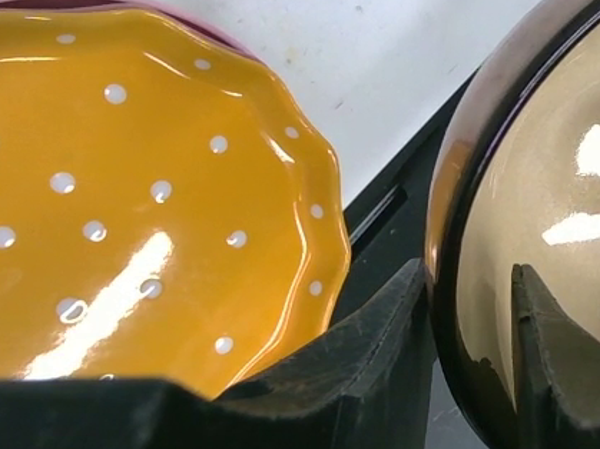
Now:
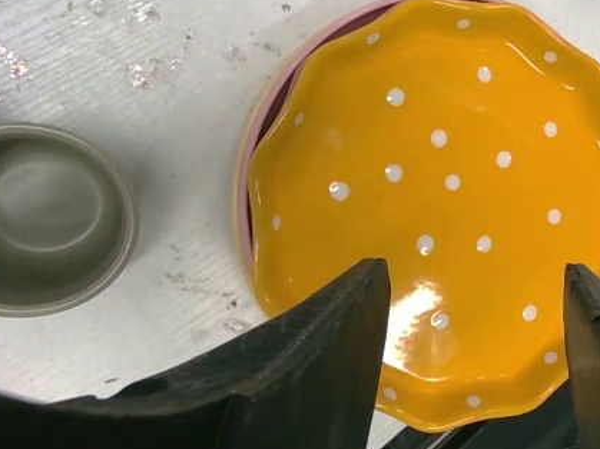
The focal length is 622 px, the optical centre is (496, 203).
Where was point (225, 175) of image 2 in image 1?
out of view
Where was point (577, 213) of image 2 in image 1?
[266, 230]
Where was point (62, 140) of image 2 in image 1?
out of view
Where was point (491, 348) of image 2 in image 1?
hidden
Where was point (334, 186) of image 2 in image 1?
out of view
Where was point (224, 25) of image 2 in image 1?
out of view
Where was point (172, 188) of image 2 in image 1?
out of view
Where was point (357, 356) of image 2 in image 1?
on the gripper
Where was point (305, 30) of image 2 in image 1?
out of view
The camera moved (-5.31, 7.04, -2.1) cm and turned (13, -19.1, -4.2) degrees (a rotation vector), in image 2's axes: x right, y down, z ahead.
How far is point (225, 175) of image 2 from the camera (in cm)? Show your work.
In image 1: out of view, so can't triangulate
Depth by eye ~ 28.6 cm
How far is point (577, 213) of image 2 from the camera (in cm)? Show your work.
In image 1: (266, 230)
Lens distortion: small
Without the rotation = (266, 230) rotated by (-13, 19.1, 4.2) degrees = (474, 361)
Parallax in y = 361 - 213 = 148 px
Pixels from centre = 361 - 203 = 158 px
Depth = (focal length * move down - pixels from centre * move ahead) / parallax = (622 * 7.04 - 158 * (-2.1)) / 148 = (4378.88 - (-331.8)) / 148 = 4710.68 / 148 = 31.8 cm
